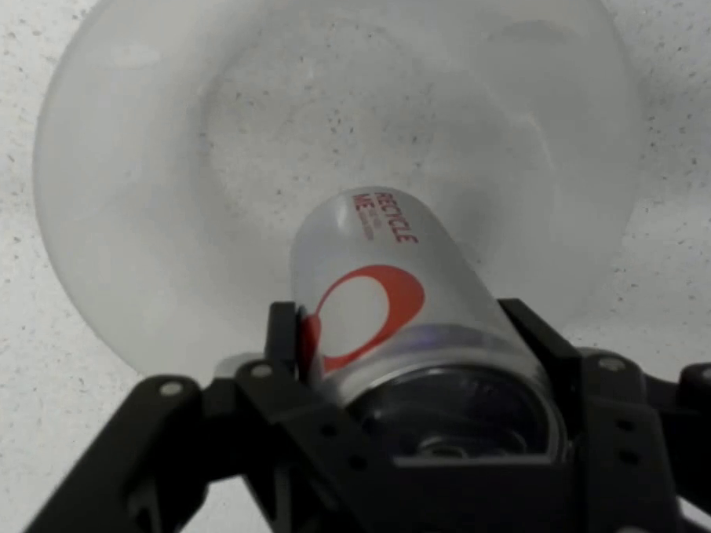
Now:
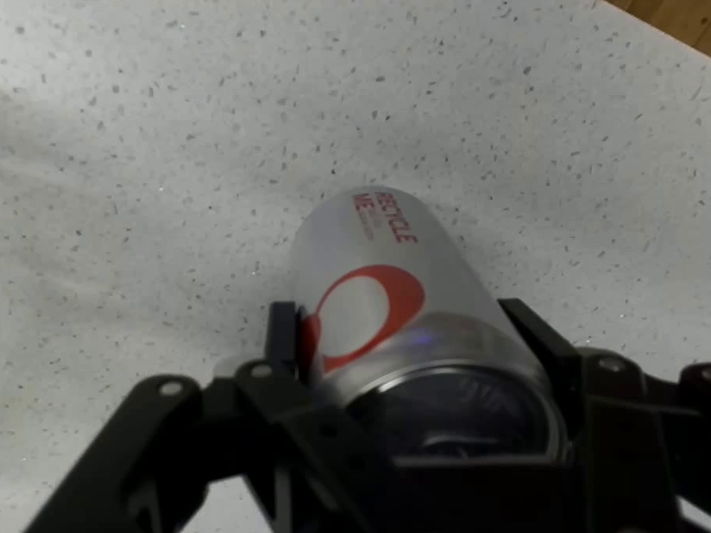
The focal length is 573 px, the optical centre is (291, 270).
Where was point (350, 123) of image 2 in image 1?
out of view
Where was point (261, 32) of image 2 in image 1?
out of view
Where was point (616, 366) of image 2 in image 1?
on the gripper
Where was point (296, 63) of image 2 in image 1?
out of view
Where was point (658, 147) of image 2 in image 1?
out of view
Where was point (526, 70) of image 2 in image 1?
out of view
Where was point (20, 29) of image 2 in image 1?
out of view
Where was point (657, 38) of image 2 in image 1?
out of view
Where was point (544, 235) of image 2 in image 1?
out of view
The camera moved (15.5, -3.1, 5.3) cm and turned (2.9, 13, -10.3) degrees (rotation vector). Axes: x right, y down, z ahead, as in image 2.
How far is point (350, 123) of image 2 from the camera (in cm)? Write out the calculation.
Match in image 1: out of view, so can't triangulate
Depth ~ 22.3 cm
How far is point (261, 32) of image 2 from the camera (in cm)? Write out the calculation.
Match in image 1: out of view, so can't triangulate
Depth ~ 20.2 cm
